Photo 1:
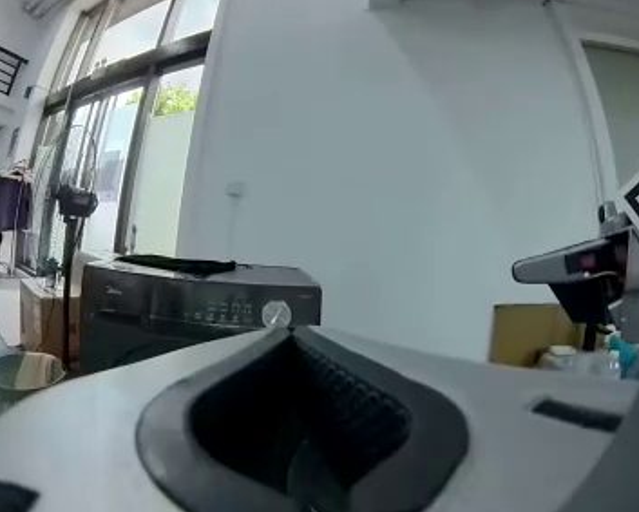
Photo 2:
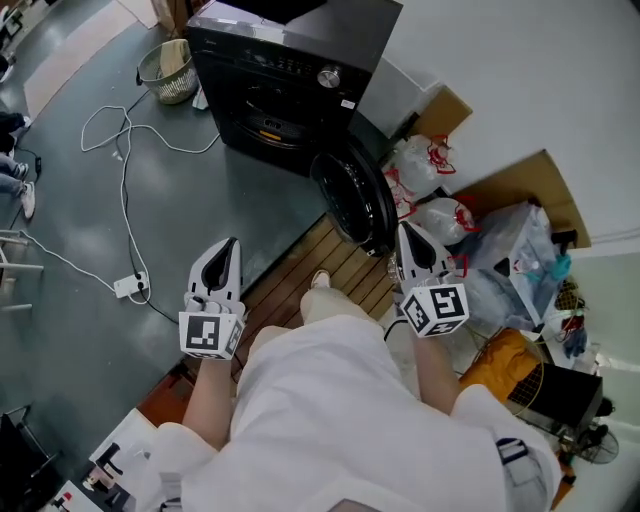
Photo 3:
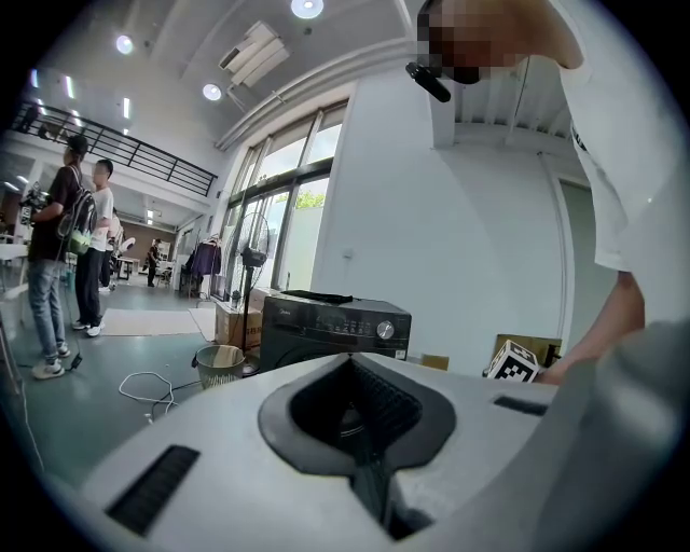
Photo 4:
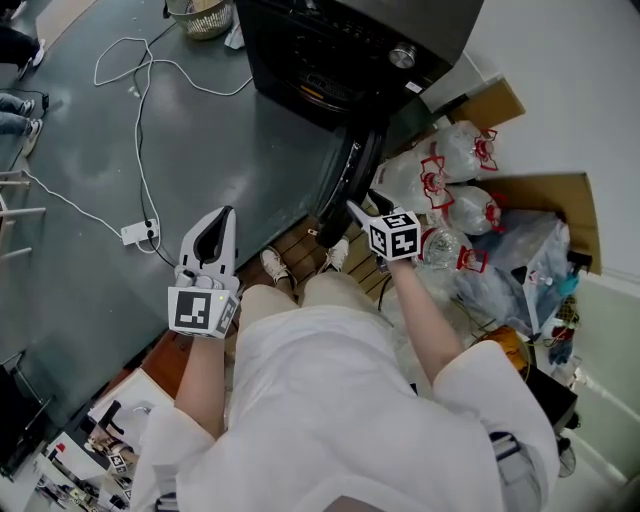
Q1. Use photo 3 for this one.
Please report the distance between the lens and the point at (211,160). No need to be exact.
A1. About 3.8 metres.

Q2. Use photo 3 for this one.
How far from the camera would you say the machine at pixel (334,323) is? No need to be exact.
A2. About 0.6 metres.

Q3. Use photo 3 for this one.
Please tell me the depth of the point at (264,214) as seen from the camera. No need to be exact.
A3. About 2.9 metres.

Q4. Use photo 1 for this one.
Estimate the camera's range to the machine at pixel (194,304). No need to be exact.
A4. About 0.6 metres.

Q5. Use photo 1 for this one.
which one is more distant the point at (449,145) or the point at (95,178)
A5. The point at (95,178).

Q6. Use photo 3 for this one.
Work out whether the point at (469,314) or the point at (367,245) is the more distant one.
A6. The point at (367,245).

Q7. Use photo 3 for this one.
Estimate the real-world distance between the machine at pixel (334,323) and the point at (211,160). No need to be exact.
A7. About 6.7 metres.

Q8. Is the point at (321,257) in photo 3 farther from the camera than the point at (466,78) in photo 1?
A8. Yep.

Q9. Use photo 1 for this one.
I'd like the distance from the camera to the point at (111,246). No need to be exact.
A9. About 2.1 metres.

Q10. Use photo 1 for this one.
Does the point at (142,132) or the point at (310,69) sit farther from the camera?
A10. The point at (142,132).

